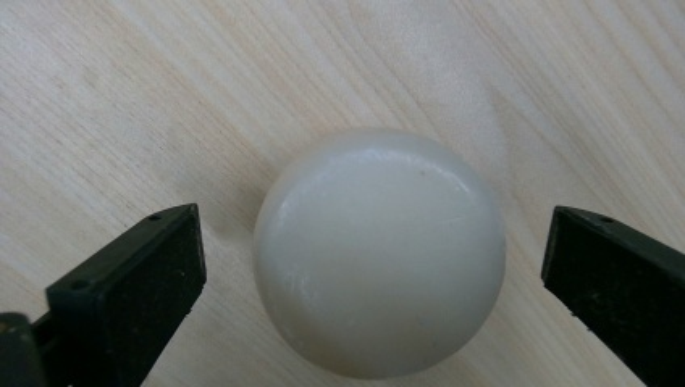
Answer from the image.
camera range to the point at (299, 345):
91mm.
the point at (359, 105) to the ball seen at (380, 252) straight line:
50mm.
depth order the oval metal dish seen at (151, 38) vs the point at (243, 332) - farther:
Not in this picture.
